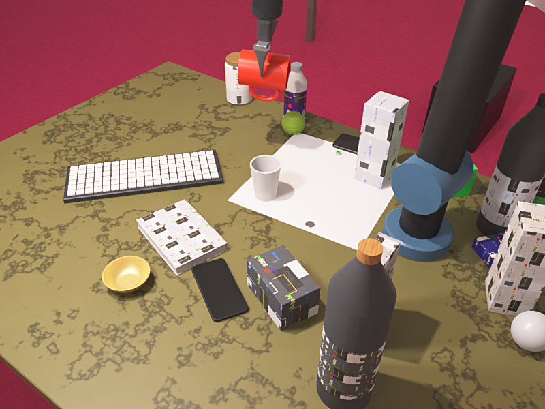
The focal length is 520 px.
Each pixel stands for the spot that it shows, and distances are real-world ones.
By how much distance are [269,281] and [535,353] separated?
465mm

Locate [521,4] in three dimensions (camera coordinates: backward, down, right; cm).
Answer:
(-72.4, -28.1, 35.0)

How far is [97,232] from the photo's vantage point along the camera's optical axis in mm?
1084

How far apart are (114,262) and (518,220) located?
722mm

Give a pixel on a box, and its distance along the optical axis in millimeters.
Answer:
(518, 263), 852 millimeters

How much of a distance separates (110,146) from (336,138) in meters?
0.592

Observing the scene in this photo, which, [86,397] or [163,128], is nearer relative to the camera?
[86,397]

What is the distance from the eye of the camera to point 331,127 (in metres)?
1.416

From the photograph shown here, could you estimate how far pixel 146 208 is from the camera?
1.145 m

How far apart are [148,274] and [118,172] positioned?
1.180 feet

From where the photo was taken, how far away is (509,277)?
87.5 centimetres

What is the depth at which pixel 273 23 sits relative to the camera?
43.01 inches

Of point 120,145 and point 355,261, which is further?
point 120,145

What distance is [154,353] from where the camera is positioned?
860 millimetres

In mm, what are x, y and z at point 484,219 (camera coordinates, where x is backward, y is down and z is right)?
(-1080, 31, 443)

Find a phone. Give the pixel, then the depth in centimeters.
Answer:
(219, 290), 95.6 centimeters

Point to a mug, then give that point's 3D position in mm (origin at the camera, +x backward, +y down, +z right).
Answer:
(270,73), at (-1145, -291, -5)

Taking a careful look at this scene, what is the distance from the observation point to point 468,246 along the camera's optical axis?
1.066 metres

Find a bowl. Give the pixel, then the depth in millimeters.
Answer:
(126, 274), 988 millimeters

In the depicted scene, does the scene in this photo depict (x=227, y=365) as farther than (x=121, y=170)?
No

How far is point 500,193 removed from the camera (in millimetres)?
1019
